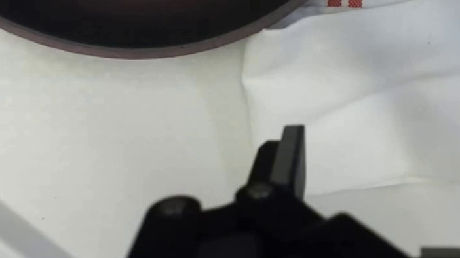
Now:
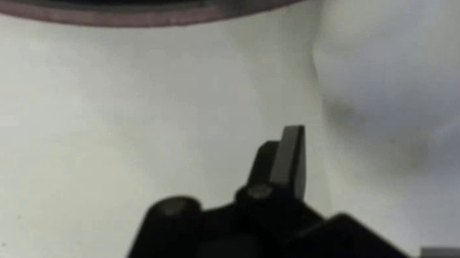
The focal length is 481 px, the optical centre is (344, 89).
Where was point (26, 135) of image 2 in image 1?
[61, 141]
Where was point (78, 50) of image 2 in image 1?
[100, 85]
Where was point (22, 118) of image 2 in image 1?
[60, 129]
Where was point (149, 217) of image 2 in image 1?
on the gripper
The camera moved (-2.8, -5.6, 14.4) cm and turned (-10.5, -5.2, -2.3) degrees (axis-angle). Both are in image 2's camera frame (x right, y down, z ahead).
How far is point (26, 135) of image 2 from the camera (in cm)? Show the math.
Match in image 1: (61, 141)
Lens distortion: small
Corrected for the turn = (61, 141) rotated by (10.5, 5.2, 2.3) degrees = (117, 42)
Shift in y = 42 - 135 = -93 px
Pixels from centre = 42 - 89 = -47 px
Depth = (focal length * move down - pixels from centre * move ahead) / shift = (481 * (-5.6) - (-47) * 14.4) / (-93) = (-2693.6 - (-676.8)) / (-93) = -2016.8 / (-93) = 21.7 cm
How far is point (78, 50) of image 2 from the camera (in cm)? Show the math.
Match in image 1: (100, 85)
Lens distortion: small
Corrected for the turn = (100, 85) rotated by (10.5, 5.2, 2.3) degrees = (151, -11)
Shift in x = 151 - 78 = 73 px
Pixels from centre = 151 - 344 = -193 px
Depth = (focal length * move right - pixels from centre * move ahead) / shift = (481 * (-2.8) - (-193) * 14.4) / 73 = (-1346.8 - (-2779.2)) / 73 = 1432.4 / 73 = 19.6 cm
